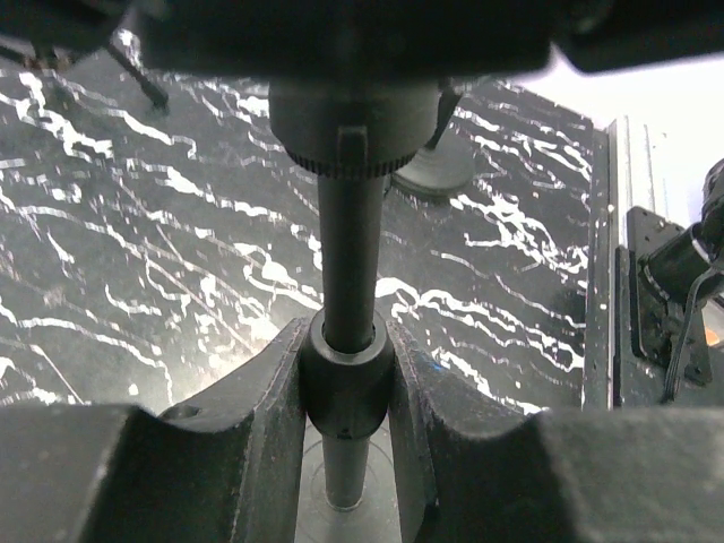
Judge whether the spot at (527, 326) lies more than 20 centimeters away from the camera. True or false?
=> true
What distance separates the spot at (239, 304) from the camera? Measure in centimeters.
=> 30.8 centimeters or so.
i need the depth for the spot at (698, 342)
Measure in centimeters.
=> 39.7 centimeters.
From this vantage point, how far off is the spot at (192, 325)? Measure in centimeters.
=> Estimated at 29.1 centimeters.
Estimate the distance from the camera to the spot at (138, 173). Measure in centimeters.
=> 34.7 centimeters or so.
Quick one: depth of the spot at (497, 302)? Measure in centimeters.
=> It's 36.9 centimeters away.
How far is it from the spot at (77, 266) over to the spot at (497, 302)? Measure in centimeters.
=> 31.4 centimeters or so.
